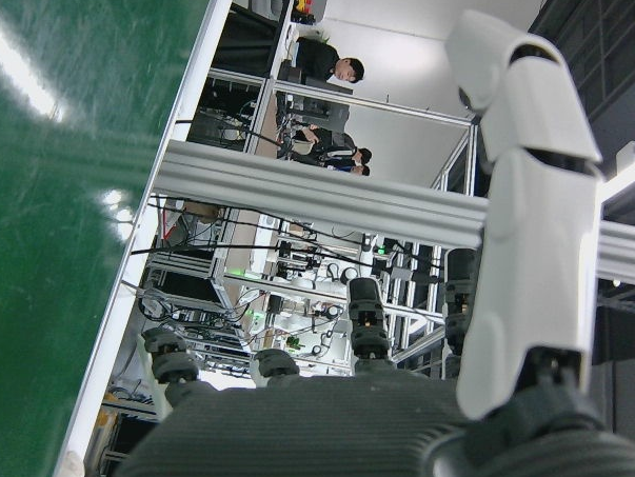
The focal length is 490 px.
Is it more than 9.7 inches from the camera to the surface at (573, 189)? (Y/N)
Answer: N
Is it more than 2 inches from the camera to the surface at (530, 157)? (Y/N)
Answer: Y
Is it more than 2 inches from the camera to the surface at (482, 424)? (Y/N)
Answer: Y
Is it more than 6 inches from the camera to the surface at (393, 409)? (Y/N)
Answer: N
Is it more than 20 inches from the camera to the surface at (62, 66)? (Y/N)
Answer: N
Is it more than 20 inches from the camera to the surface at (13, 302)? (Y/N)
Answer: N
